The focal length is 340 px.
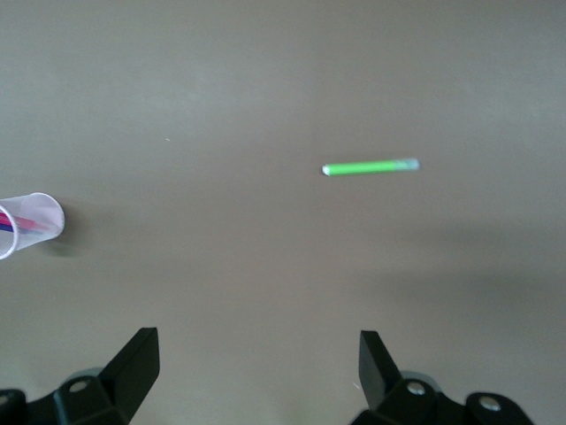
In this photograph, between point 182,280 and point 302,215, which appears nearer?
point 302,215

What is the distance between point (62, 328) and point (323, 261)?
499 mm

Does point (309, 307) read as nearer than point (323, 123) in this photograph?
No

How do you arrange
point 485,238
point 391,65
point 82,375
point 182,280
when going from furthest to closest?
point 182,280
point 485,238
point 391,65
point 82,375

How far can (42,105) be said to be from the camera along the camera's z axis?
0.542 metres

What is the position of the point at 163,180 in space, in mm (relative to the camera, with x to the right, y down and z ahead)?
(-194, -53, 542)

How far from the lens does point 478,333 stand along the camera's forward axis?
20.77 inches

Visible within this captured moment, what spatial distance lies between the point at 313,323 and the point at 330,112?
0.333 metres

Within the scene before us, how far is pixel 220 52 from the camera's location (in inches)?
19.35

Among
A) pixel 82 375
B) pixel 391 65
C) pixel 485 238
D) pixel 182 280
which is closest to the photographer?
pixel 82 375

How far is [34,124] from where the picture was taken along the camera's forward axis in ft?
1.806

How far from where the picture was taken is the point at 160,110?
52.0cm

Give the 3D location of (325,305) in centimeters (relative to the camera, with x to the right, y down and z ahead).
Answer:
(6.4, 14.6, 55.0)

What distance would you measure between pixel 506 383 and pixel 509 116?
412 millimetres

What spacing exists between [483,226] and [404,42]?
281 mm

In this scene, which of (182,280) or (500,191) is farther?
(182,280)

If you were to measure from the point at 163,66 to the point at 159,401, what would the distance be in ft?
1.915

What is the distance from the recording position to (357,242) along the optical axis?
0.522 metres

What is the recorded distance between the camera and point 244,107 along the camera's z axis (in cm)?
50.3

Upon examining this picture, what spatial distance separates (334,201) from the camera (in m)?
0.514

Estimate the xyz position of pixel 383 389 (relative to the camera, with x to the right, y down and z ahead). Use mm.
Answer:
(33, 59, 115)

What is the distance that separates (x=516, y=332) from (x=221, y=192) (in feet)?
1.646

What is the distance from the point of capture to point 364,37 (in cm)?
46.4
